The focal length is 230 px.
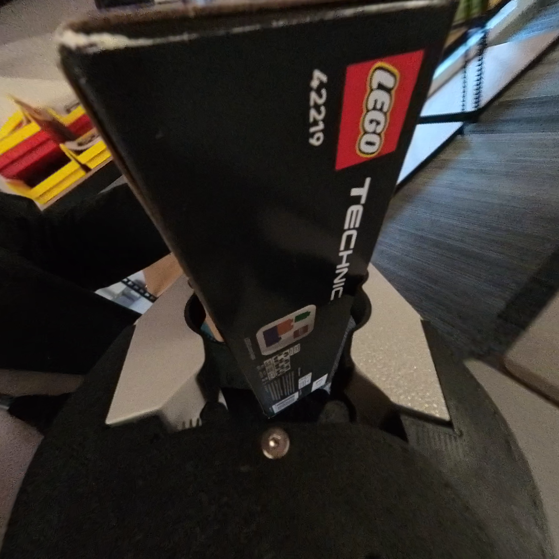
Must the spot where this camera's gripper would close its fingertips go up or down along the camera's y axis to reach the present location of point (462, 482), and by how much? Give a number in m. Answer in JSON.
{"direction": "down", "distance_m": 0.054}

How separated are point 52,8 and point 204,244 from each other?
69.99 inches

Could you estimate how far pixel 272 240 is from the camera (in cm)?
7.3

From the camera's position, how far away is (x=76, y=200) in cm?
88.5

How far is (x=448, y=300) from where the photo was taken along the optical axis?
1.167 m

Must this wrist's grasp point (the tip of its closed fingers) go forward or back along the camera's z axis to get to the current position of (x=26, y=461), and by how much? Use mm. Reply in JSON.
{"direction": "forward", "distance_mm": 51}

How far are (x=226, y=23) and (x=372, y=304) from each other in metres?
0.090

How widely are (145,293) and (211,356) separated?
119.5cm

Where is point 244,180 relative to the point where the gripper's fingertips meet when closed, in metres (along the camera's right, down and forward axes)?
(-0.007, -0.011, -0.096)

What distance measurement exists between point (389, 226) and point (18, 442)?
182.2 centimetres

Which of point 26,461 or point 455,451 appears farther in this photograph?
point 26,461

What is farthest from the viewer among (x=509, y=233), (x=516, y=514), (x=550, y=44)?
(x=550, y=44)

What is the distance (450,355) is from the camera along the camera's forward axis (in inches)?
2.91

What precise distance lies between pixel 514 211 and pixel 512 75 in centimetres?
157.7

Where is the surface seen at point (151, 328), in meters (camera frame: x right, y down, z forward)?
(-0.046, 0.018, 0.084)

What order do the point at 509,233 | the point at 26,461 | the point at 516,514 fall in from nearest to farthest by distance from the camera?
the point at 516,514, the point at 26,461, the point at 509,233

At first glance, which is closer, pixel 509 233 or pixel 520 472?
pixel 520 472

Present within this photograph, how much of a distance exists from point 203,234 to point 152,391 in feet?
0.148

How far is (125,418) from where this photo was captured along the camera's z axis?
5.9 centimetres

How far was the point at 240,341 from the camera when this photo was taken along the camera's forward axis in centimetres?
10.1

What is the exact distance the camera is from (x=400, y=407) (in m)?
0.060

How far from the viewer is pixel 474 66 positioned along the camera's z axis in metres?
2.151

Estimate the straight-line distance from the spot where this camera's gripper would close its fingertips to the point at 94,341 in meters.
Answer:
0.231

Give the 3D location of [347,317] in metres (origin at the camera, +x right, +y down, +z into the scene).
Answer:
(0.038, 0.022, 0.132)

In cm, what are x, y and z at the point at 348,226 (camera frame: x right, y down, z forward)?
(2.4, -1.9, 8.3)

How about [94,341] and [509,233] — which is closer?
[94,341]

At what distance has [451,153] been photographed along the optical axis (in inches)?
71.58
